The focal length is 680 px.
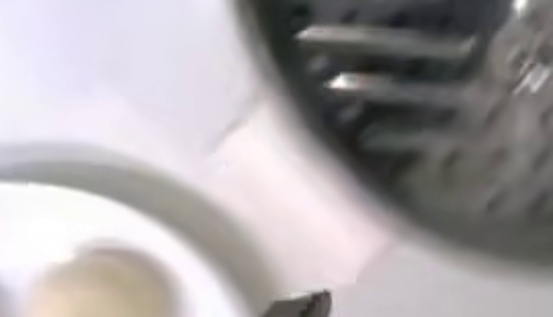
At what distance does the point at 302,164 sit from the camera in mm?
284

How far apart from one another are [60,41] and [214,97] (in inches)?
3.95

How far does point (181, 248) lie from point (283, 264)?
0.238ft

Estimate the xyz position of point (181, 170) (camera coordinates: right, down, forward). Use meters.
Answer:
(-0.061, 0.008, 0.479)

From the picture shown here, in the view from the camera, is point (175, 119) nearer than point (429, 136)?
No

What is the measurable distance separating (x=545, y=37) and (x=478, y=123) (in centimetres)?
5.8

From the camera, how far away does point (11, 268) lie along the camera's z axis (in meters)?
0.469

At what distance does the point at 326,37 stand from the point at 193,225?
0.655 ft

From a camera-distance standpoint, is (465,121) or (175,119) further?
(175,119)

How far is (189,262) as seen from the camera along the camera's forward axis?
0.457 metres

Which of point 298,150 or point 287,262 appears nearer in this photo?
point 298,150

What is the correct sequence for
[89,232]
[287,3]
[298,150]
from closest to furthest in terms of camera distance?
[298,150] → [287,3] → [89,232]

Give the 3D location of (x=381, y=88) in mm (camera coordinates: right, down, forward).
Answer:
(52, -34, 332)

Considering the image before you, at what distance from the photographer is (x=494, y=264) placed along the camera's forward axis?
0.261 meters

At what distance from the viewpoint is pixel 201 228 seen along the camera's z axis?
0.481 metres

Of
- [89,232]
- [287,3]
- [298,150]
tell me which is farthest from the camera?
[89,232]

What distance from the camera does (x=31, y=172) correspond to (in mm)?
477

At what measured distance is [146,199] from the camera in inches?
18.87

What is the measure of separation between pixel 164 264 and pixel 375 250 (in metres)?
0.206

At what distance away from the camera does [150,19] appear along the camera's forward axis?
47.5 centimetres

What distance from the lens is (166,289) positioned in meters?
0.465

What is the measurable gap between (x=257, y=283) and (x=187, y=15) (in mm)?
187

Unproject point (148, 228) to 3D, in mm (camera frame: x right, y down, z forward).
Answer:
(-77, 44, 454)
